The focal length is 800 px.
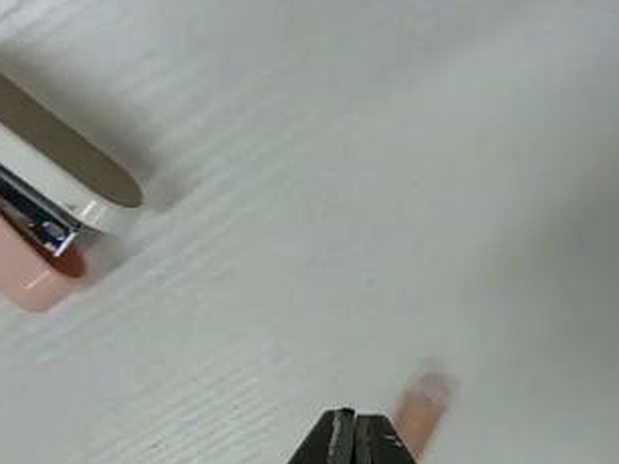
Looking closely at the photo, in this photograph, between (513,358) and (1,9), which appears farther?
(513,358)

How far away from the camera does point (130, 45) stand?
0.678ft

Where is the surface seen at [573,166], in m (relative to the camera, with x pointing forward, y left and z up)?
(0.212, -0.071, 0.017)

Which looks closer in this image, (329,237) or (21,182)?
(21,182)

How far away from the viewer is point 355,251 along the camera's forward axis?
8.75 inches

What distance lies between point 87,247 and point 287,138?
6.4 centimetres

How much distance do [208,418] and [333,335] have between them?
0.157 feet

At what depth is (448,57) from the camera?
0.671 ft

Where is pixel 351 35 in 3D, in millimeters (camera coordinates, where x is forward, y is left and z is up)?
(204, -11, 49)

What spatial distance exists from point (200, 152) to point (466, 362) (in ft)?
0.320

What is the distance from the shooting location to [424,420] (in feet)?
0.786

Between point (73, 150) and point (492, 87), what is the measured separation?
0.107 m

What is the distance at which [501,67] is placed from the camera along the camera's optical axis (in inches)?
8.07

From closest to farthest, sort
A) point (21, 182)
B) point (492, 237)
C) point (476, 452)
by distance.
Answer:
point (21, 182) → point (492, 237) → point (476, 452)

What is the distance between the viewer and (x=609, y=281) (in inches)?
8.77

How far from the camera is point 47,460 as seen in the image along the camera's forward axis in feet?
0.817

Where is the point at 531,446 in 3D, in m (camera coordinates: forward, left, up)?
(0.242, -0.070, -0.067)

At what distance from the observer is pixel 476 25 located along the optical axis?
202 millimetres

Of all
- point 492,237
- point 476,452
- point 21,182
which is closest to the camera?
point 21,182

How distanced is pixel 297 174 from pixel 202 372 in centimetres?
6.7

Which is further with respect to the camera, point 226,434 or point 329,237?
point 226,434

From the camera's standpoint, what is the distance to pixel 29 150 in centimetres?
19.1

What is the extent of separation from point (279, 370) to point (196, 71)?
0.088 m
